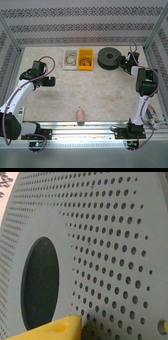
* **closer: the black spool at (99, 224) or the spot at (39, 260):** the black spool at (99, 224)
* **distance from camera to the spot at (13, 288):** 17.0 cm
* **the spot at (75, 305) depth:** 10.4 cm
* **the spot at (151, 228) or the spot at (11, 217) in front:** the spot at (151, 228)
* **the spot at (10, 270) z distance from camera:** 17.9 cm
